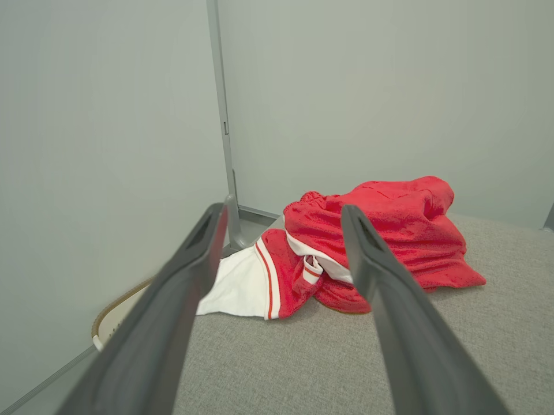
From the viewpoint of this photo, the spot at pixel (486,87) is 62 cm away.
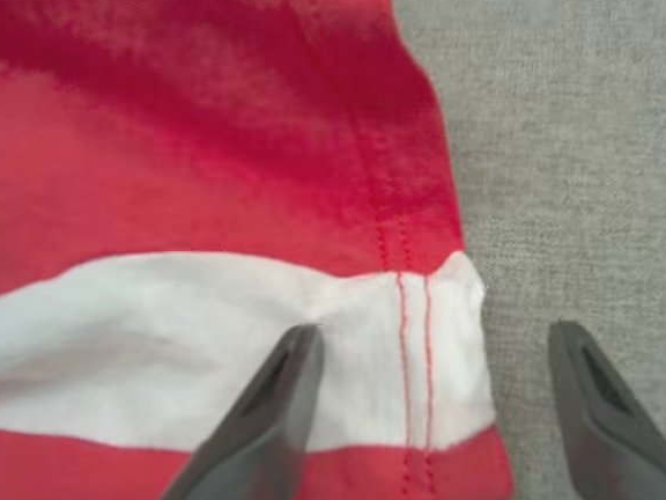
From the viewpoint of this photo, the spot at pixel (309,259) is 12 cm away.
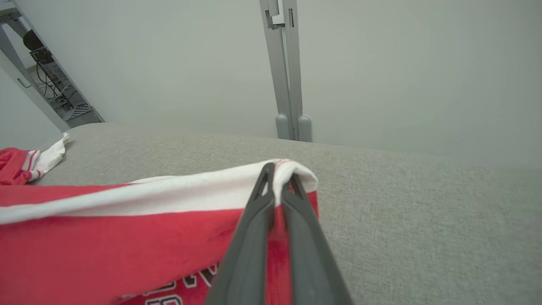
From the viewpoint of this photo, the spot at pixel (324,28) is 44 cm away.
